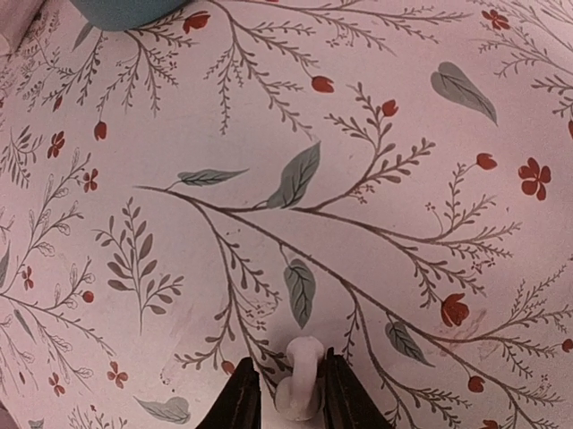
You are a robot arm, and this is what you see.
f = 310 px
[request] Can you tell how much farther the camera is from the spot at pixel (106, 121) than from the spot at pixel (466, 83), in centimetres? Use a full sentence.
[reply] The difference in camera distance, the spot at pixel (106, 121) minus the spot at pixel (466, 83), is 3.0 centimeters.
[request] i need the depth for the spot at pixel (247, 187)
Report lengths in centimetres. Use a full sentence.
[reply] From the lens, the spot at pixel (247, 187) is about 11.1 centimeters away.
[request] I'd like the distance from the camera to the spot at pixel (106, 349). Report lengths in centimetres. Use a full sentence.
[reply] The spot at pixel (106, 349) is at a depth of 11.2 centimeters.
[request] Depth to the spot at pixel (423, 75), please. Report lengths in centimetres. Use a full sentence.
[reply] The spot at pixel (423, 75) lies at roughly 10.5 centimeters from the camera.
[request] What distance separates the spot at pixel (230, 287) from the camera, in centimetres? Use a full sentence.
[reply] From where the picture was taken, the spot at pixel (230, 287) is about 10.6 centimeters away.
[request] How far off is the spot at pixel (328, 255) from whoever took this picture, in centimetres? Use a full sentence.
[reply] Relative to the camera, the spot at pixel (328, 255) sits at a depth of 10.2 centimeters.
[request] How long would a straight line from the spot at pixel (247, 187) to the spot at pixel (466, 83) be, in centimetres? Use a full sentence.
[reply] The distance of the spot at pixel (247, 187) from the spot at pixel (466, 83) is about 9.8 centimeters.
